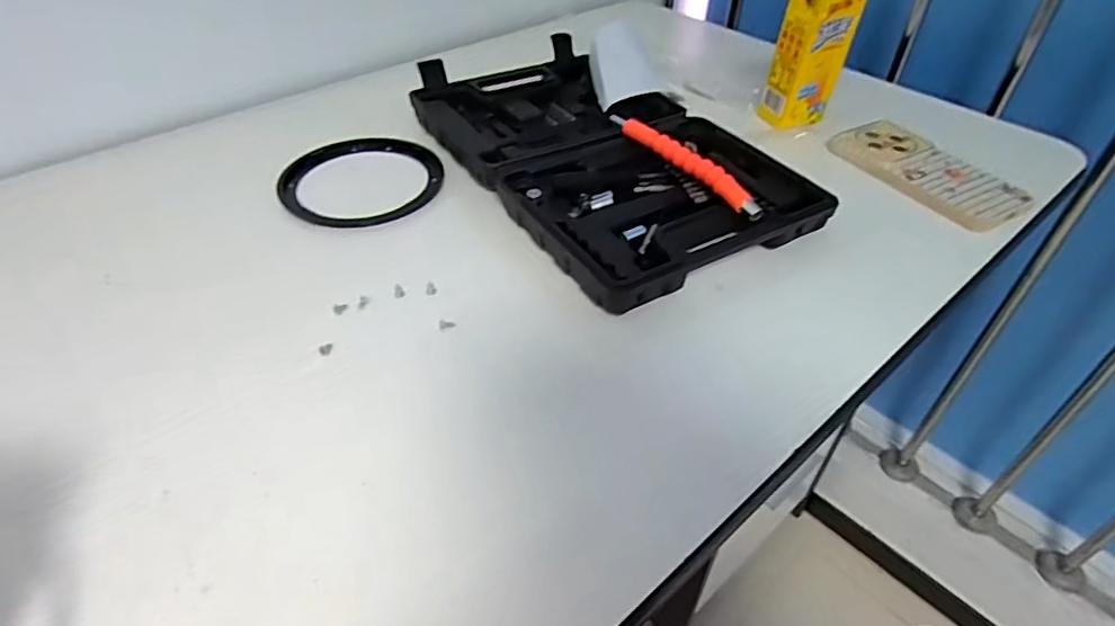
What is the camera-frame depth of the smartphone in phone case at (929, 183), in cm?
54.7
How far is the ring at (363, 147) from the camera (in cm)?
53.6
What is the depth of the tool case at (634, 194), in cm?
54.4
